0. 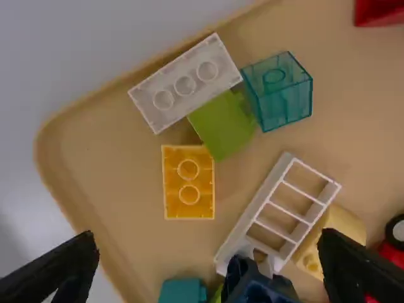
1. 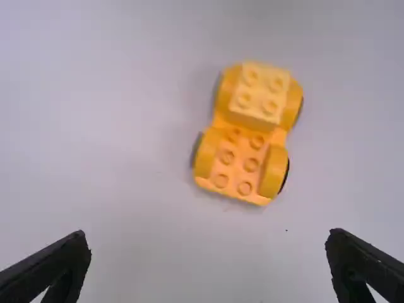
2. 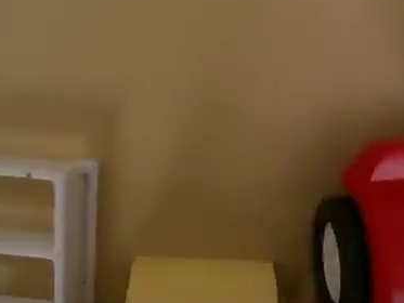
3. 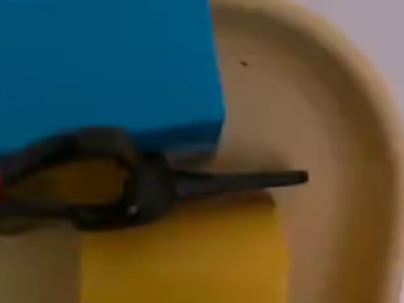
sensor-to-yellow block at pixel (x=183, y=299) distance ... 7 cm.
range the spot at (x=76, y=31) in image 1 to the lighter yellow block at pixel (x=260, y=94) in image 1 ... 17 cm.
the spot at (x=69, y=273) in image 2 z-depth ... 9 cm.
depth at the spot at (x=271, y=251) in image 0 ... 18 cm.
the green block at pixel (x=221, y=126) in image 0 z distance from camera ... 14 cm.
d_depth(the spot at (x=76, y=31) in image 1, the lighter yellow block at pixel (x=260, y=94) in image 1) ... 6 cm.
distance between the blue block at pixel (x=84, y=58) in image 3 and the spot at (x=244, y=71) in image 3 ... 4 cm.
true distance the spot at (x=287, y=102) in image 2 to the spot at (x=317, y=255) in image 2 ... 3 cm.
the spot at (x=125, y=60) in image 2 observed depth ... 9 cm.
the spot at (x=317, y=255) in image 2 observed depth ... 9 cm.
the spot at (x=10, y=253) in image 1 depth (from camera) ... 16 cm.
